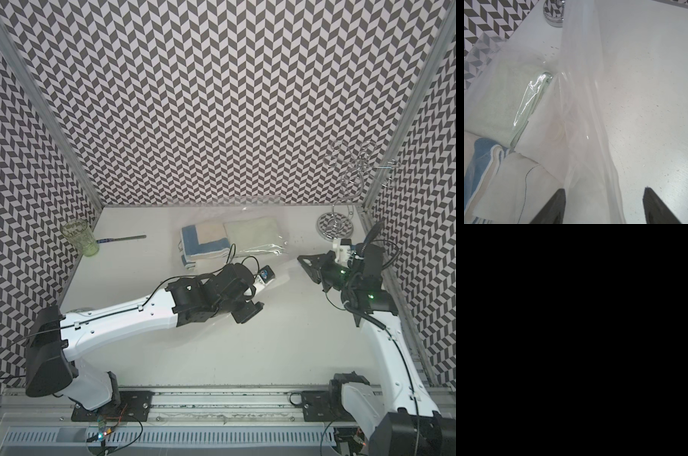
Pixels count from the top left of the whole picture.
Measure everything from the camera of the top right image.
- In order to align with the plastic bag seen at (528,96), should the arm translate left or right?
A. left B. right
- A. left
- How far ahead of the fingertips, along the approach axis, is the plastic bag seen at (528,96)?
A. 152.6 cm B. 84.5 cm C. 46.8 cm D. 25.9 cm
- D. 25.9 cm
